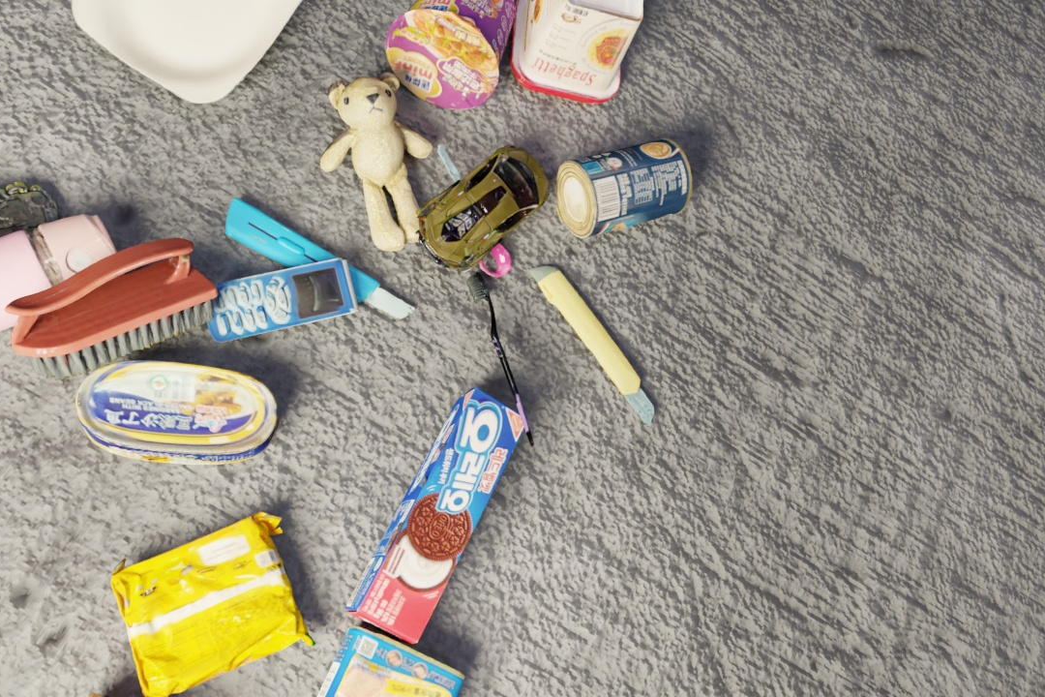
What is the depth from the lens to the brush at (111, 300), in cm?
66.5
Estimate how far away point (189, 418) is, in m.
0.669
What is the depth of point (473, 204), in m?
0.818
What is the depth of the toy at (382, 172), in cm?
79.3
